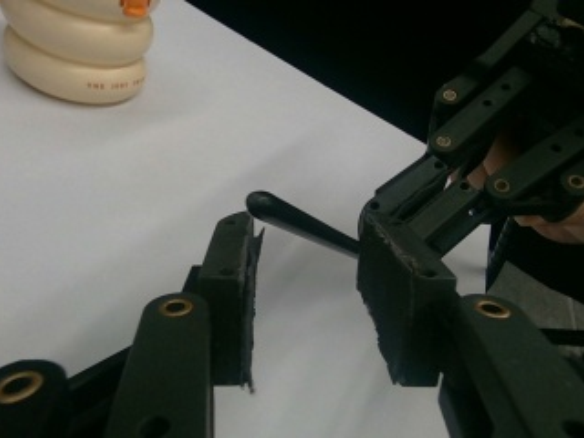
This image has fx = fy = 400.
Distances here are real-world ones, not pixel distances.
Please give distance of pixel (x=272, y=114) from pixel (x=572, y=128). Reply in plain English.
About 29.9 cm, straight-line.
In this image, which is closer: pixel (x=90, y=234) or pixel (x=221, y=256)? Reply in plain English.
Pixel (x=221, y=256), it seems.
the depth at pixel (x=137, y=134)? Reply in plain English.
Pixel (x=137, y=134) sits about 29.5 cm away.
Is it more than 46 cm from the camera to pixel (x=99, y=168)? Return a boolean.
false
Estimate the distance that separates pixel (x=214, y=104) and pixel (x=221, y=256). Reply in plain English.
~31.8 cm
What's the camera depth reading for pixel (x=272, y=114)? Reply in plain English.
I'd say 40.6 cm.
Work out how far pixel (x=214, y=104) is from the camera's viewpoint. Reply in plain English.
Pixel (x=214, y=104) sits about 37.3 cm away.
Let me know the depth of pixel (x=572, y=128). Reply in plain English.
Estimated at 14.2 cm.
